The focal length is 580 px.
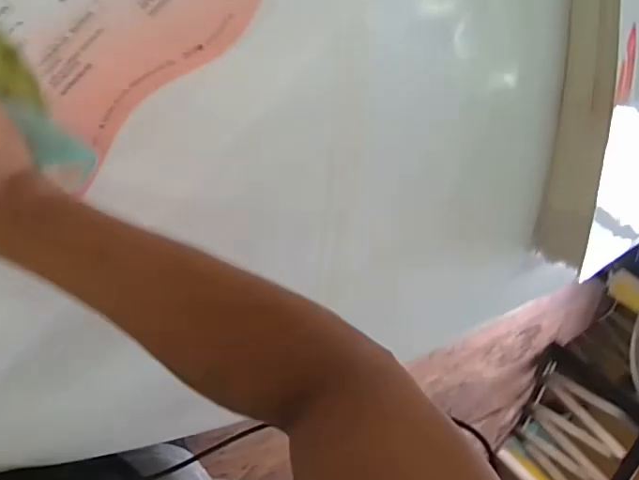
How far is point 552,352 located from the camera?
2802 millimetres

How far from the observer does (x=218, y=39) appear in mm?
380

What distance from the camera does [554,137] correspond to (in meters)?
0.659

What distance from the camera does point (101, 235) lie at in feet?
0.999

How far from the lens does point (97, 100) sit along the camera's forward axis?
13.71 inches

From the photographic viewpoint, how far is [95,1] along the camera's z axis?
0.320 meters

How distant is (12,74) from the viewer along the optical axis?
30.6cm
